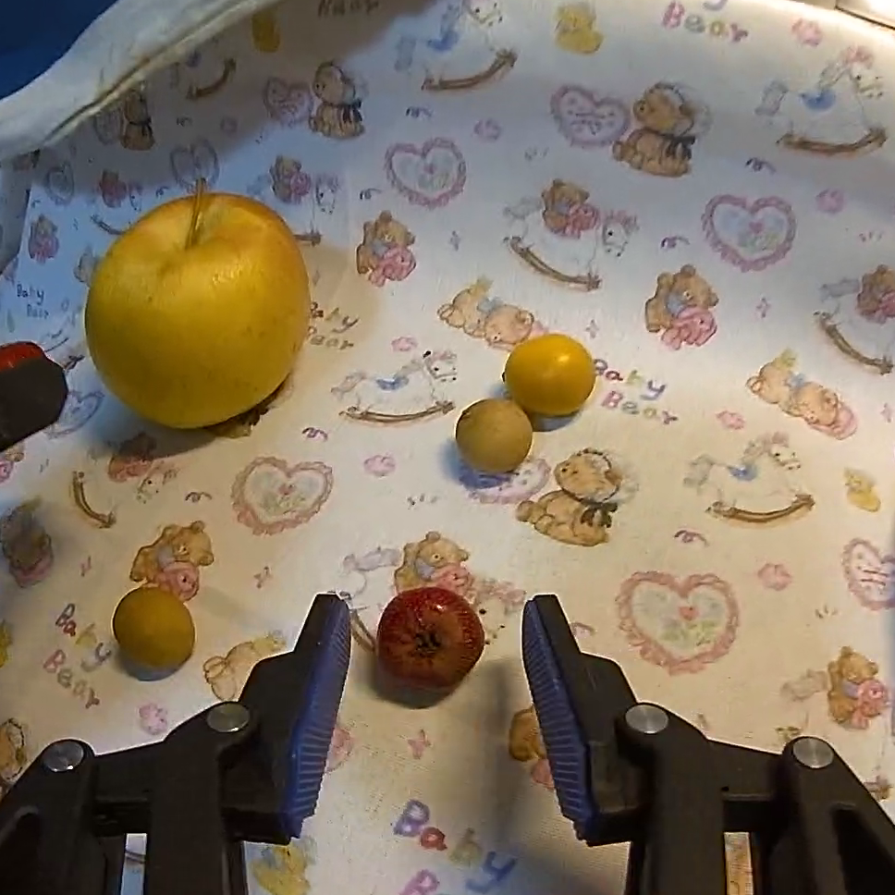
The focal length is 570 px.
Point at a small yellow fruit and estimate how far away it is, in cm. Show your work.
Position in the image: (493, 430)
Edges: (455, 435), (532, 435)
Span in the image = 532 - 455 = 77 px
Actual span ≈ 2.3 cm
Depth = focal length · actual span / span in the image = 570 · 2.3 / 77 = 17.0 cm
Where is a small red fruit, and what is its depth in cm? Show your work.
Position in the image: (432, 634)
Edges: (382, 614), (475, 660)
Span in the image = √((475 - 382)² + (660 - 614)²) = 104 px
Actual span ≈ 2.5 cm
Depth = focal length · actual span / span in the image = 570 · 2.5 / 104 = 13.7 cm
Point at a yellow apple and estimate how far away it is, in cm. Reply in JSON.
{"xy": [201, 297], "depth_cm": 16.0}
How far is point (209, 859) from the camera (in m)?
0.050
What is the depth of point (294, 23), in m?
0.175
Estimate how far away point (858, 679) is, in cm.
12.0
